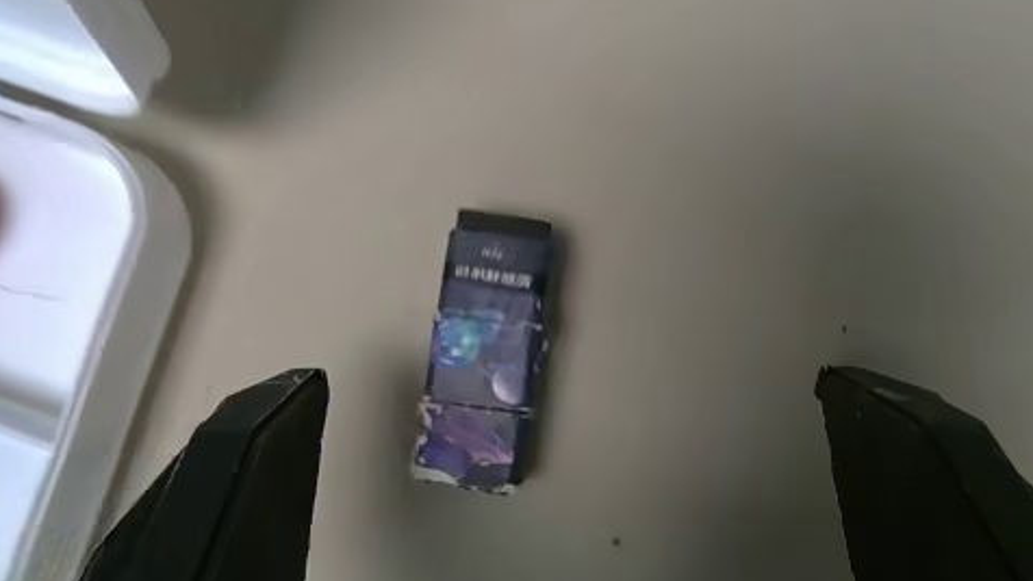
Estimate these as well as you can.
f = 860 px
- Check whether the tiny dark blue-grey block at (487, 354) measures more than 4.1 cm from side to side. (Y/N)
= N
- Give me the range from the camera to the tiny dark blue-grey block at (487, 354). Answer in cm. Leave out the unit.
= 13.1
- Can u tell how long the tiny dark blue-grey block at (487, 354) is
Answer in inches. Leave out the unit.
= 1.7
